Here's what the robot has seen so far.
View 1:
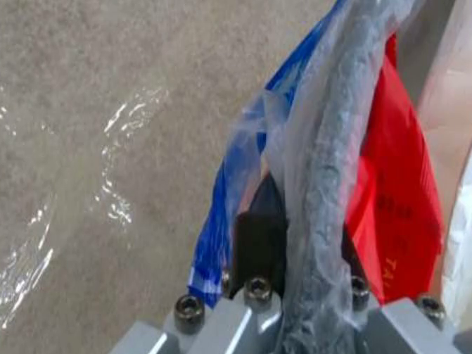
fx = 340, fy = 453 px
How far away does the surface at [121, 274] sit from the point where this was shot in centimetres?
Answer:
~41.4 centimeters.
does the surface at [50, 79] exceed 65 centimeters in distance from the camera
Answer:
No.
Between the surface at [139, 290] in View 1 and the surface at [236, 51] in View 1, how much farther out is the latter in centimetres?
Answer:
~18.3 centimeters.
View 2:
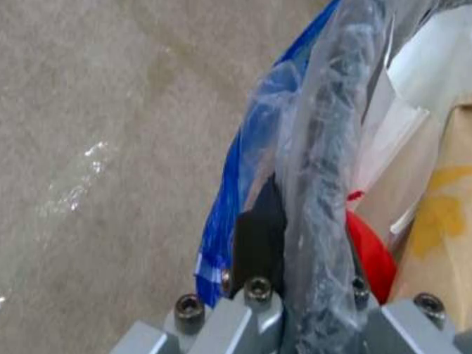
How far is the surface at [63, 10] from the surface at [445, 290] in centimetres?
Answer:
~68.4 centimeters.
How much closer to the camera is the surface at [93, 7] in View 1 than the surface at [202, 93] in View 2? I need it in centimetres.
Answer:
12.8 centimeters.
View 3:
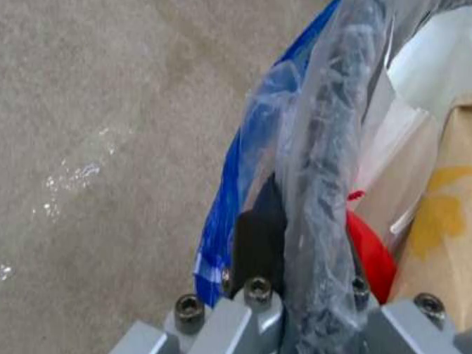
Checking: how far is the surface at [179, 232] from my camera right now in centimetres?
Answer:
~51.5 centimeters.
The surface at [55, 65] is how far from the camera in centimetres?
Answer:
~54.4 centimeters.
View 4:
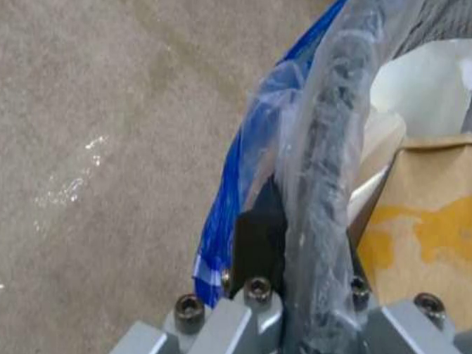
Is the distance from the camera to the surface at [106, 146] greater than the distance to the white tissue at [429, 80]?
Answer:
Yes.
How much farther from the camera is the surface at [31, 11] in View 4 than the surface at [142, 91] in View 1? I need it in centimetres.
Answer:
9.2 centimeters.
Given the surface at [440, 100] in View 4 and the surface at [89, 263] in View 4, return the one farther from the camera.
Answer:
The surface at [89, 263] in View 4.
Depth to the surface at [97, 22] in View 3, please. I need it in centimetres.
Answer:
~60.7 centimeters.
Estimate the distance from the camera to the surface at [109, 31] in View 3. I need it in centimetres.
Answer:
~60.9 centimeters.
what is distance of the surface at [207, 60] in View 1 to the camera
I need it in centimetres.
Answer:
~56.9 centimeters.
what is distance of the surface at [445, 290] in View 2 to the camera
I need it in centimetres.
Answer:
~9.8 centimeters.
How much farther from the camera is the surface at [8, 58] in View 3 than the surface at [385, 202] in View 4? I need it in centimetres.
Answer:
38.9 centimeters.
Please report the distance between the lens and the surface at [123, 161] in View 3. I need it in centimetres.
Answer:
~52.5 centimeters.
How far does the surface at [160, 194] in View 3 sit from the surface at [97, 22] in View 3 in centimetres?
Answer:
~26.0 centimeters.
